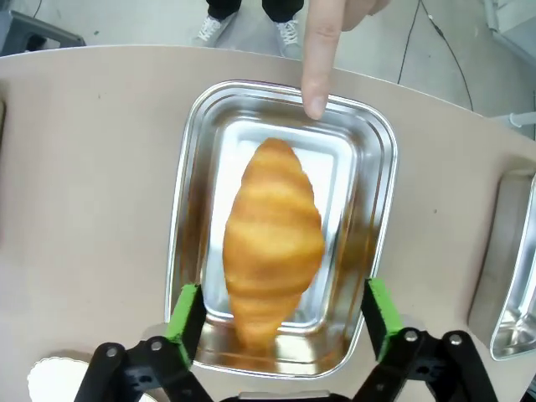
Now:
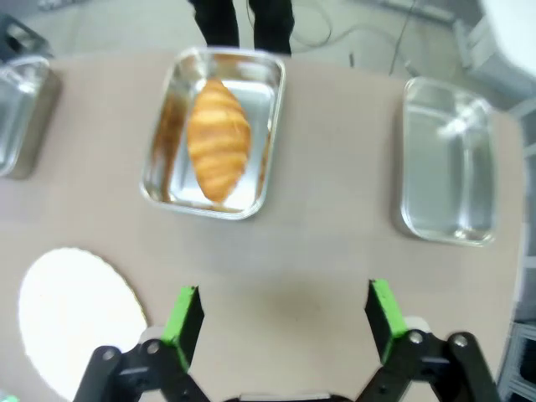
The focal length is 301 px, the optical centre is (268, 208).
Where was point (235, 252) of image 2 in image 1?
hidden
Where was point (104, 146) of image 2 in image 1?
[83, 221]
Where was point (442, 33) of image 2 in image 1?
out of view
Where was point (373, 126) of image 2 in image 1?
[474, 203]
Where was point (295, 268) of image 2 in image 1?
[358, 376]
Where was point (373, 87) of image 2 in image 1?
[481, 143]
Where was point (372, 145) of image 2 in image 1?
[469, 231]
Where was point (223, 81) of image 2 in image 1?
[272, 124]
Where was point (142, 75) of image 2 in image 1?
[126, 98]
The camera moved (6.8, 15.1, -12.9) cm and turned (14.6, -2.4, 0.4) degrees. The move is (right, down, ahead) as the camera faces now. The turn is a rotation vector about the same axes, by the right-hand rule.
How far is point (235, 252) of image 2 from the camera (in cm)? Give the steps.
Same point in image 1: hidden, so can't triangulate
Depth by eye ~ 33.0 cm
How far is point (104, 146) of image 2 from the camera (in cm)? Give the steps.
Same point in image 1: (83, 221)
Lens distortion: too large to triangulate
Depth by eye ~ 35.1 cm
